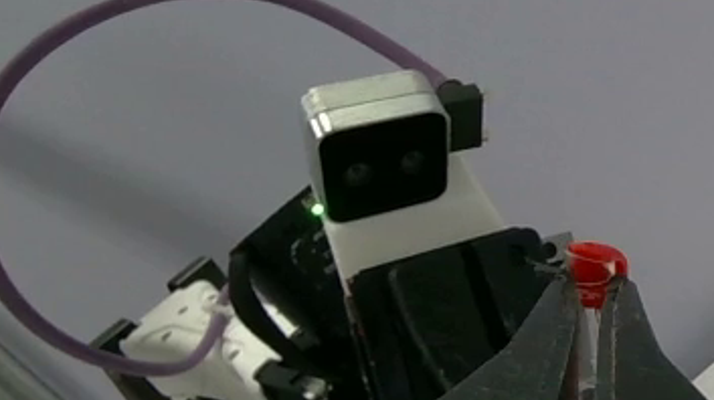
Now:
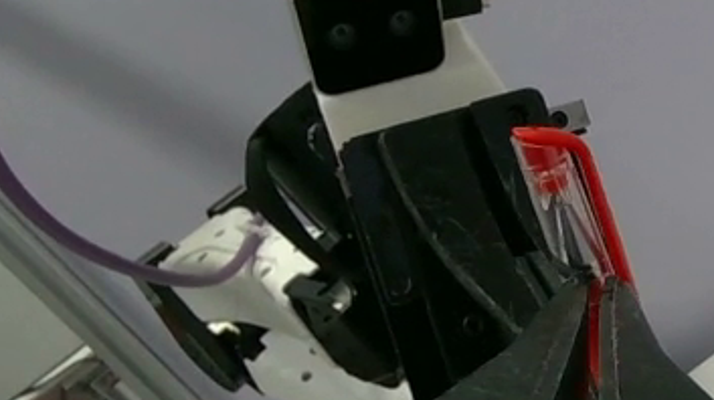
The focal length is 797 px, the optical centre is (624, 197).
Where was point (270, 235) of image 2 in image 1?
[229, 316]
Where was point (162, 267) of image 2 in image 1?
[127, 350]
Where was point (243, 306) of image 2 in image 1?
[210, 386]
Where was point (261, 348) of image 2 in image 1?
out of view
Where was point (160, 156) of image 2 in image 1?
[107, 239]
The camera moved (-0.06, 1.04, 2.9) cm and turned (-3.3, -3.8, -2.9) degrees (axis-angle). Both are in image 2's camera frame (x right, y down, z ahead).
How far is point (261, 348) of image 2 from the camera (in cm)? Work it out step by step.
Same point in image 1: out of view, so can't triangulate
Estimated depth ≈ 53.2 cm
